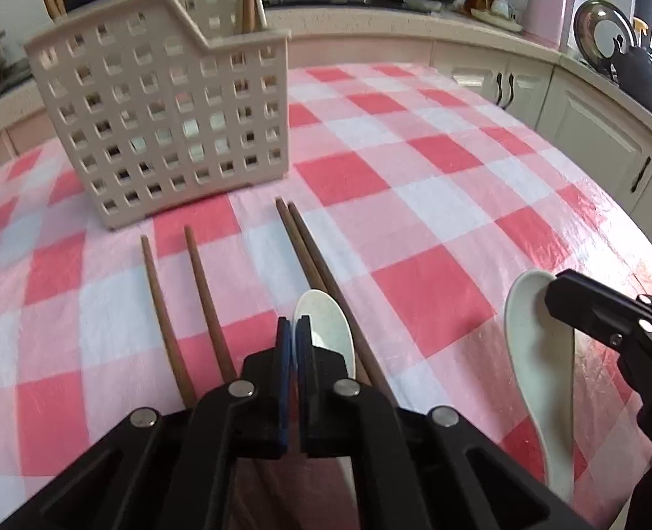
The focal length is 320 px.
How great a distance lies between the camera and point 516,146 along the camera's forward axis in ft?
0.967

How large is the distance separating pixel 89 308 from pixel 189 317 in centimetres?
6.8

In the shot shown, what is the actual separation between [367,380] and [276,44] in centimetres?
18.1

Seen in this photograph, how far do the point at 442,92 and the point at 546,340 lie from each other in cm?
38.5

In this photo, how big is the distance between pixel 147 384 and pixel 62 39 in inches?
7.06

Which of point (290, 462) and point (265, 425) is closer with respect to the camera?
point (265, 425)

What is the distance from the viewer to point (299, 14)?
0.326 meters

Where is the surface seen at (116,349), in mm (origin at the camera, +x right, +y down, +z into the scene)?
(-107, 46, 134)

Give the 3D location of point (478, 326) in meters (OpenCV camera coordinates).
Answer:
(0.084, 0.034, 0.157)

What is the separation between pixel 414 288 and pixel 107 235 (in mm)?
205

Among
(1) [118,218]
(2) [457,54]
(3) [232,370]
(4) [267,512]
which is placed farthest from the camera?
(2) [457,54]

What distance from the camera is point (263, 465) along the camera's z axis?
4.34 inches

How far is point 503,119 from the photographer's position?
0.341m

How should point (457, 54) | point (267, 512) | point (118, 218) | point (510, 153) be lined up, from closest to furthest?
1. point (267, 512)
2. point (118, 218)
3. point (510, 153)
4. point (457, 54)

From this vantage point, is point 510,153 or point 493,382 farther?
point 510,153

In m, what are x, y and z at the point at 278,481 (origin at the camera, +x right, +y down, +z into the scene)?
(-0.017, 0.089, 0.106)

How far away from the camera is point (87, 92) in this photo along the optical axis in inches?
4.37

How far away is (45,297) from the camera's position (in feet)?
0.479

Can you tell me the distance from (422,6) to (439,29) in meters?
0.309

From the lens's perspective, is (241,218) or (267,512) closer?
(267,512)

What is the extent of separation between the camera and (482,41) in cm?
47.8

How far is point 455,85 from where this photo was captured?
1.342 feet

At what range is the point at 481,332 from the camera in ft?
0.505
